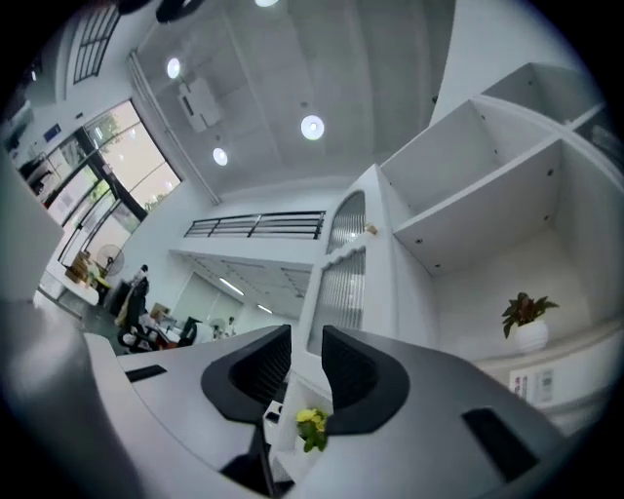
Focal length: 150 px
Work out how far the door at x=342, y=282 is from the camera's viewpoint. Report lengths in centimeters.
Estimated at 35.6 cm.
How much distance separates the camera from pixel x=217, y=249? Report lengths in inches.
117.8 in from the camera.
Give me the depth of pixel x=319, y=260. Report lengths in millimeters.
That's 507 mm.
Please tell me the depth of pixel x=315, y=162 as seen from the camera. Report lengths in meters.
The depth is 4.009 m.
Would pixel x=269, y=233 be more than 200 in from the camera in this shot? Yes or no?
No
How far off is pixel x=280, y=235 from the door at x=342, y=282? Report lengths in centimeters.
roughly 267.7 cm
